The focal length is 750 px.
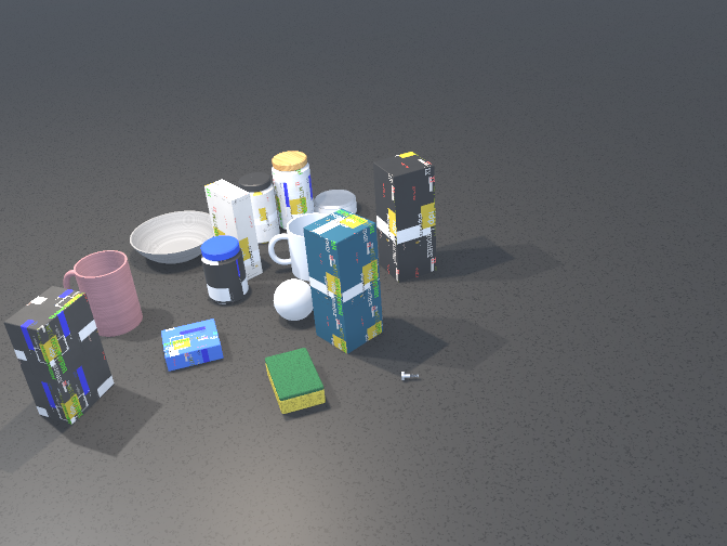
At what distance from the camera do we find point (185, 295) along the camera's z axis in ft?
4.256

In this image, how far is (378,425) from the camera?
3.263 ft

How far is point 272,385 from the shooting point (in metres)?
1.065

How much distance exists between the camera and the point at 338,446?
0.965 meters

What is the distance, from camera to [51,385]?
999mm

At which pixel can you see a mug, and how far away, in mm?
(108, 291), 1165 mm

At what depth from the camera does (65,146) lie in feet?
6.423

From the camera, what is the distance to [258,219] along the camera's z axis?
4.595 ft

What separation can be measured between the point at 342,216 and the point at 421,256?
0.234m

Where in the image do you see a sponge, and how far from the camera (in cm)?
[294,380], 103.5 cm

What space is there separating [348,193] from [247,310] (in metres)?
0.387

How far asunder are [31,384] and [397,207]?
60.5cm

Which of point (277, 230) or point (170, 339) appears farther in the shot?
point (277, 230)

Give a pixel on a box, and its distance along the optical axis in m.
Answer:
(235, 221), 1.260 m

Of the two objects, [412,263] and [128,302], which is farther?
[412,263]

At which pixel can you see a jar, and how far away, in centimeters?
(224, 270), 122.2 centimeters

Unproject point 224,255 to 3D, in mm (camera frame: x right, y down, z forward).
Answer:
(-226, -29, 1212)

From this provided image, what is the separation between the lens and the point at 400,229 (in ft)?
4.046

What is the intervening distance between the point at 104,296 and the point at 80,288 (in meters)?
0.043

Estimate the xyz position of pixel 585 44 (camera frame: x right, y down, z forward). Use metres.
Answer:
(0.692, -0.710, 2.374)
